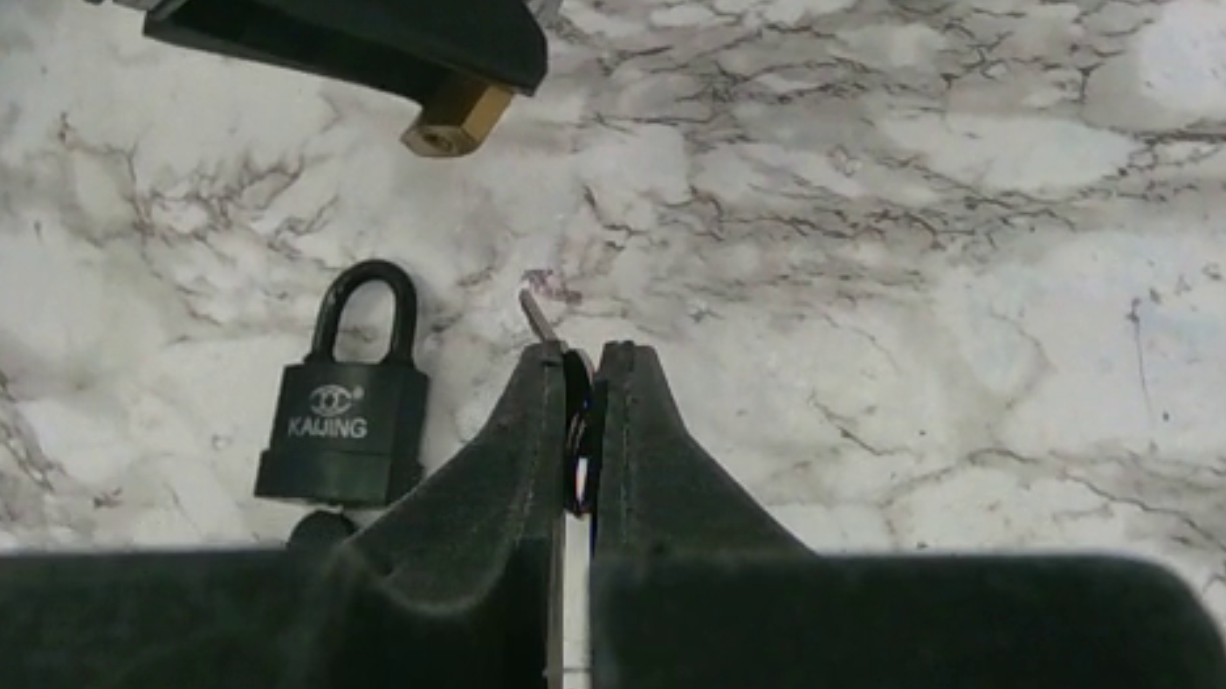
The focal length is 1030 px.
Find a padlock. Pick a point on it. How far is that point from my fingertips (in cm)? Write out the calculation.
Where the fingertips would meet: pixel (604, 370), depth ≈ 14.9 cm
Padlock: pixel (349, 417), depth ≈ 34.5 cm
Ahead = object depth − fingertip depth = 34.5 − 14.9 = 19.6 cm
Right of the fingertips ≈ -9.3 cm
Down from the fingertips ≈ 4.2 cm
Straight-line distance = √(ahead² + right² + down²) = √(19.6² + (-9.3)² + 4.2²) = 22.1 cm
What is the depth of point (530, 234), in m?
0.371
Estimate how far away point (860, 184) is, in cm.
33.4
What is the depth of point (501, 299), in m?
0.367
